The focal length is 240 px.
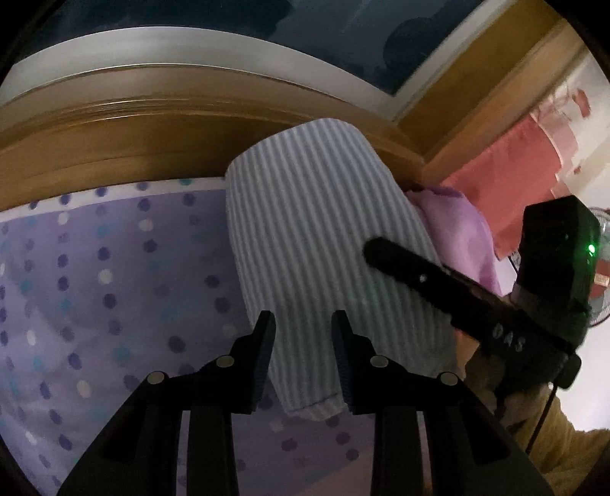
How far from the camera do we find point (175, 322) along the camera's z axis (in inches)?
5.14

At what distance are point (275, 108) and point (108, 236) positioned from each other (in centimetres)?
17.5

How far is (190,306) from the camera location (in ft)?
0.460

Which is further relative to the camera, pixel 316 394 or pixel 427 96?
pixel 427 96

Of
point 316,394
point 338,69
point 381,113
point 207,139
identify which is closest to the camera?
point 316,394

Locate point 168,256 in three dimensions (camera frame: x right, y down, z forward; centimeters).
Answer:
(-9.8, 0.2, 14.7)

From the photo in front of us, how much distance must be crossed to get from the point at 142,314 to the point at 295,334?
10.1cm

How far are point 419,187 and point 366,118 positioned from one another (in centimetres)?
19.1

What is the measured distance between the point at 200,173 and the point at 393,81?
323mm

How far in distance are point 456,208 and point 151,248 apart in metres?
0.333

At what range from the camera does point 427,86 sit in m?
0.290

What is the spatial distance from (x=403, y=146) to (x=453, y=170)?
0.528 feet

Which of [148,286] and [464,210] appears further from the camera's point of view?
[464,210]

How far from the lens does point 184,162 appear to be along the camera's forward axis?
176mm

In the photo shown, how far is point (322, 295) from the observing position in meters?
0.127

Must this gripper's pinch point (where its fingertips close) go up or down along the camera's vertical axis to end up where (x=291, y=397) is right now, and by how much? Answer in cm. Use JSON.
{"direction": "down", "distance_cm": 5.1}

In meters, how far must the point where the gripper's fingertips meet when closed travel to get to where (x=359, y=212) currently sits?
0.068

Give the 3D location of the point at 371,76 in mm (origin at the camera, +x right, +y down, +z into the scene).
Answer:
(100, -264, 264)

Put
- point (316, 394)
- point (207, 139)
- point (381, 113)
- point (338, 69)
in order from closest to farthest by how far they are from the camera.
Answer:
point (316, 394), point (207, 139), point (338, 69), point (381, 113)

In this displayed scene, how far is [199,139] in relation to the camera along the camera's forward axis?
164 mm

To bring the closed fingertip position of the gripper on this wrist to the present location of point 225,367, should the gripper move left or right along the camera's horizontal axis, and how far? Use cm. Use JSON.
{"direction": "left", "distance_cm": 2.8}

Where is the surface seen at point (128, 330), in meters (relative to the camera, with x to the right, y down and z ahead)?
(-0.113, 0.050, 0.111)

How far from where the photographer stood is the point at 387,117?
0.351m

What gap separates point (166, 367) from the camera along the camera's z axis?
114 millimetres

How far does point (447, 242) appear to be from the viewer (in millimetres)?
249

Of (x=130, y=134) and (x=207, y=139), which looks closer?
(x=130, y=134)

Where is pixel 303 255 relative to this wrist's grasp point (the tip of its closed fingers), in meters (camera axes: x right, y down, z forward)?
(-0.001, -0.034, 0.002)
